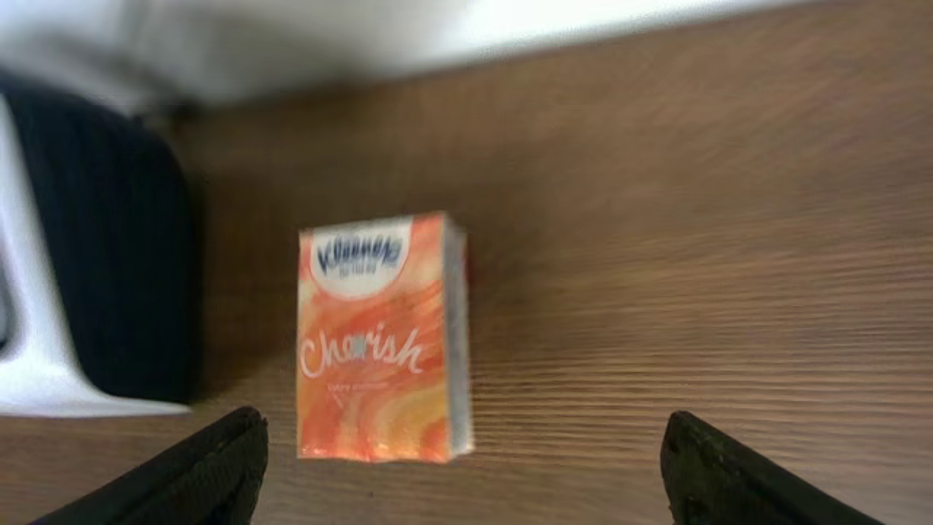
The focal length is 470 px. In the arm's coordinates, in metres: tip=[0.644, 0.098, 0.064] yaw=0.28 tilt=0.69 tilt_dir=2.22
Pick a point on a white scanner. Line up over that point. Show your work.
White scanner: at (59, 293)
Spot straight below the gripper: (516, 406)
Offset right in the picture ≈ -0.123 m
Offset up in the picture ≈ 0.031 m
Picture right, in the arm's axes = (cos(yaw), sin(yaw)) = (cos(0.28), sin(0.28)) = (0.961, 0.276)
Picture up, in the arm's axes = (-sin(yaw), cos(yaw)) = (-0.276, 0.961)
Move = offset right * picture right + offset up * picture up = -0.123 * (0.961, 0.276) + 0.031 * (-0.276, 0.961) = (-0.127, -0.004) m
Target = tip + move = (0.644, 0.098) + (-0.127, -0.004) = (0.517, 0.094) m
Length of the move = sqrt((-0.127)^2 + (-0.004)^2) = 0.127 m
Already lined up (within 0.02 m)? 0.127 >= 0.02, so no
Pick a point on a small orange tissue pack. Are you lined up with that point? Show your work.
Small orange tissue pack: at (382, 339)
Spot straight below the gripper: (516, 406)
Offset right in the picture ≈ -0.033 m
Offset up in the picture ≈ 0.020 m
Picture right, in the arm's axes = (cos(yaw), sin(yaw)) = (cos(0.28), sin(0.28)) = (0.961, 0.276)
Picture up, in the arm's axes = (-sin(yaw), cos(yaw)) = (-0.276, 0.961)
Move = offset right * picture right + offset up * picture up = -0.033 * (0.961, 0.276) + 0.020 * (-0.276, 0.961) = (-0.037, 0.010) m
Target = tip + move = (0.644, 0.098) + (-0.037, 0.010) = (0.607, 0.108) m
Length of the move = sqrt((-0.037)^2 + 0.010^2) = 0.038 m
Lined up (within 0.02 m)? 0.038 >= 0.02, so no
